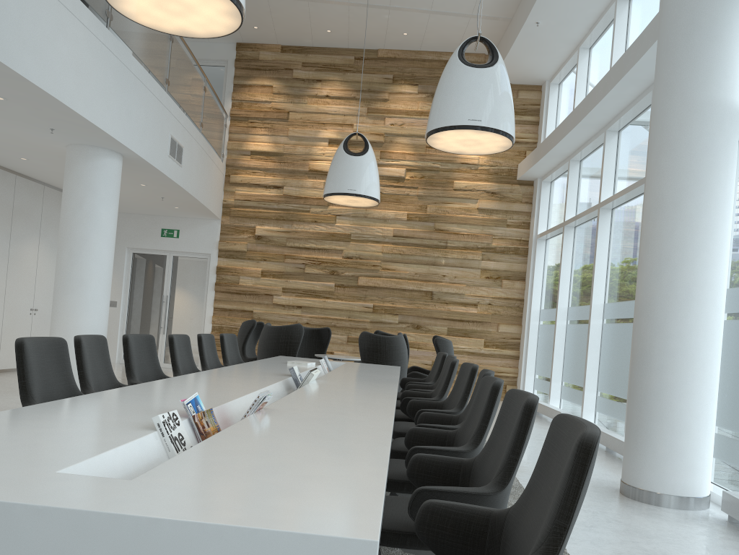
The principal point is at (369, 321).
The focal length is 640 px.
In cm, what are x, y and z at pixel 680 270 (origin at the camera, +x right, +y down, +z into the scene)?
(241, -40, 496)

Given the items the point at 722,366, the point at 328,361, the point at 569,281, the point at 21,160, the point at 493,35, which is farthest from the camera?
the point at 493,35

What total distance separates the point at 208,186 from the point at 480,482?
32.7 feet

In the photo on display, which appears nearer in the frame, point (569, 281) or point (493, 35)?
point (569, 281)

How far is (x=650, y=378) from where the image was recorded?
16.6 feet

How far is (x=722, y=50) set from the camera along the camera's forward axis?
494 cm

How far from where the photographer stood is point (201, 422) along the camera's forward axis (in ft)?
8.96

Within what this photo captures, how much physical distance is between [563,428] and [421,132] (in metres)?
11.4

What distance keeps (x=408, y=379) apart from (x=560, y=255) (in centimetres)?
484

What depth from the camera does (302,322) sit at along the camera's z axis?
41.8 feet

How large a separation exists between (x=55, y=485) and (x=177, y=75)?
9.10 metres

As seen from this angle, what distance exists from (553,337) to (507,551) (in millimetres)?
9000

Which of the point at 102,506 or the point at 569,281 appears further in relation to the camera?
the point at 569,281

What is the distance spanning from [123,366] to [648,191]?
1059 centimetres

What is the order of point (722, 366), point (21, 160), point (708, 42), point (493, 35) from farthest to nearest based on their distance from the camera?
point (493, 35) → point (21, 160) → point (722, 366) → point (708, 42)

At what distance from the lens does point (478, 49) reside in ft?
40.5

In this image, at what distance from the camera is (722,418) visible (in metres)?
5.56

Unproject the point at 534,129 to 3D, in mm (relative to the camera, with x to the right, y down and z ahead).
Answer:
(3199, -3724, 12417)

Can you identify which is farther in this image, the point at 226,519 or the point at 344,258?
the point at 344,258

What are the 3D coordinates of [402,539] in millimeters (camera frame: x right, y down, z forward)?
(123, 815, 2401)

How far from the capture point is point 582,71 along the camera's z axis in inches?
415

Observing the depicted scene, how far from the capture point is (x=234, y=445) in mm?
2191

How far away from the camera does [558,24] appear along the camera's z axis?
9984mm
